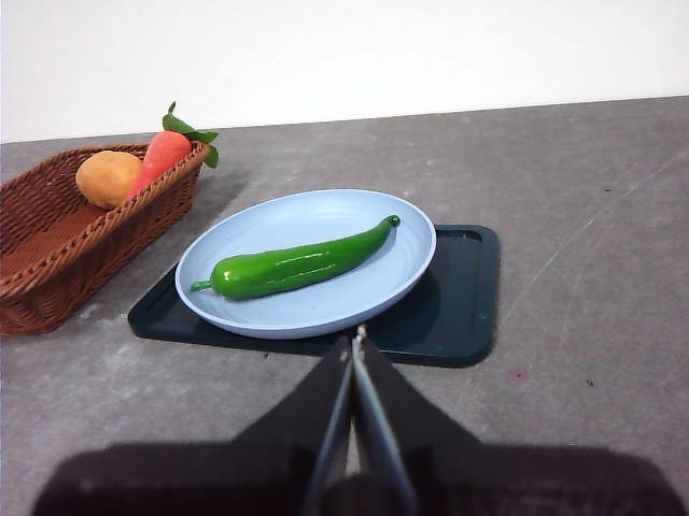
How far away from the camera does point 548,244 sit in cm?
38.9

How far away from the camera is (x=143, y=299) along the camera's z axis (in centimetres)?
38.2

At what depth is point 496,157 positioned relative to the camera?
0.552 m

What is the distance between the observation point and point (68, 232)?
49.6 centimetres

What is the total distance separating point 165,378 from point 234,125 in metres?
0.573

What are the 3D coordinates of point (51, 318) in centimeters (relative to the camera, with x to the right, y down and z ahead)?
(-22.5, 4.7, 36.4)

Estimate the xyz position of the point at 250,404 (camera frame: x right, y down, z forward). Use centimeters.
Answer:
(-6.1, 8.8, 28.6)

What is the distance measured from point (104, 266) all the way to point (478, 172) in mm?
376

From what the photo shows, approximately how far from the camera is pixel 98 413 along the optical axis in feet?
0.969

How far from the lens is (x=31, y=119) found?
86.2cm

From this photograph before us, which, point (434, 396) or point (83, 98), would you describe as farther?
point (83, 98)

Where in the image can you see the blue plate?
(403, 273)

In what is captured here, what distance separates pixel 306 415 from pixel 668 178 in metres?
0.486

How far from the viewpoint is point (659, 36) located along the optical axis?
2.037 ft

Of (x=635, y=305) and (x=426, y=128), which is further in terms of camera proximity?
(x=426, y=128)

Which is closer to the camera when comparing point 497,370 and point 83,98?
point 497,370

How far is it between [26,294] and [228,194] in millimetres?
271

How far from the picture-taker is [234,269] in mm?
352

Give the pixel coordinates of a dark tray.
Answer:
[462,312]
